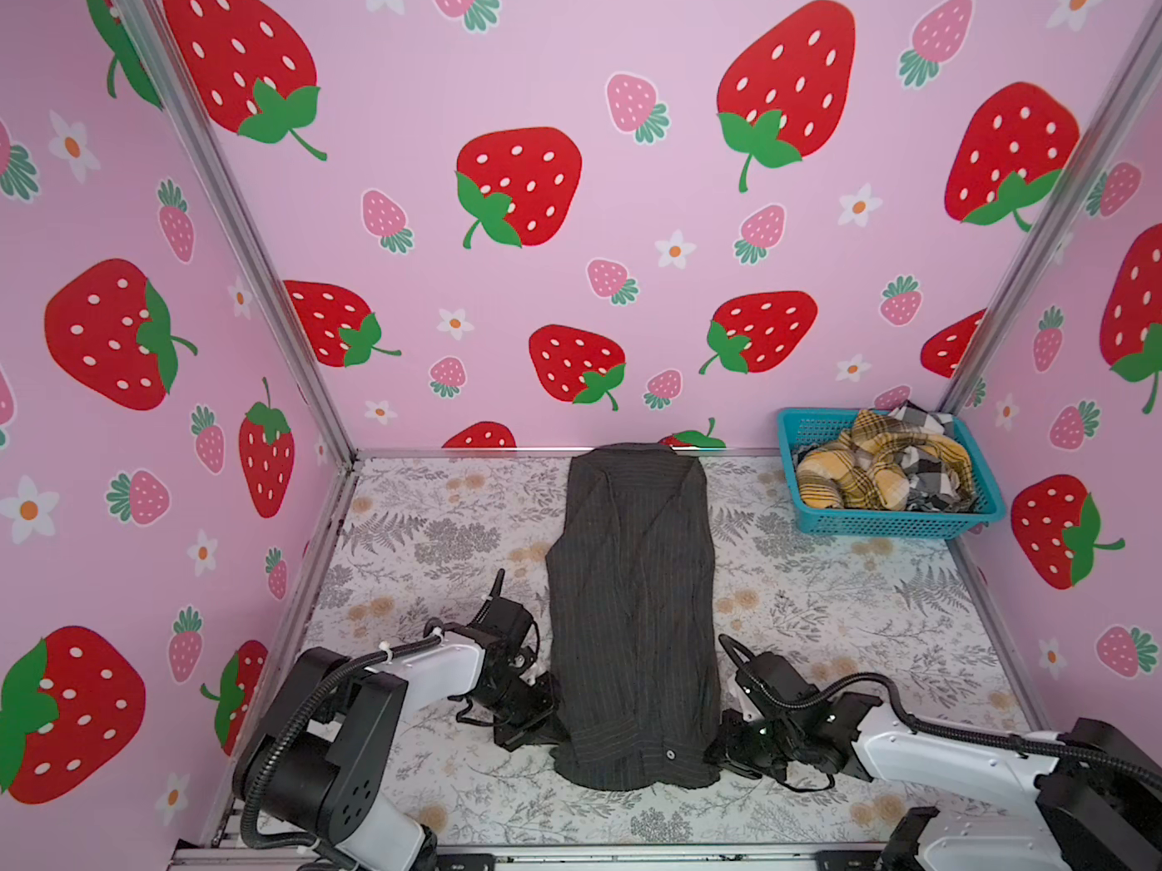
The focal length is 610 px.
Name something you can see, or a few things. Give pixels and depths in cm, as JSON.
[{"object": "dark grey pinstripe shirt", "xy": [628, 562], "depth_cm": 105.5}, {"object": "teal plastic basket", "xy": [986, 508], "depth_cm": 104.2}, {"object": "yellow plaid shirt", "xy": [908, 455], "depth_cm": 107.5}]
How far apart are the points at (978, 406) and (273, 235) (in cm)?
122.4
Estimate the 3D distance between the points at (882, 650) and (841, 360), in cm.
51.7
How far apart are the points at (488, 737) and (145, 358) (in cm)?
65.8
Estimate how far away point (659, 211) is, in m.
0.913
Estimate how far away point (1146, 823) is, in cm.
45.1
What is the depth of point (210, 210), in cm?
85.6
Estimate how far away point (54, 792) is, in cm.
62.0
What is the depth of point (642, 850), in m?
0.784
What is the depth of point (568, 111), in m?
0.806
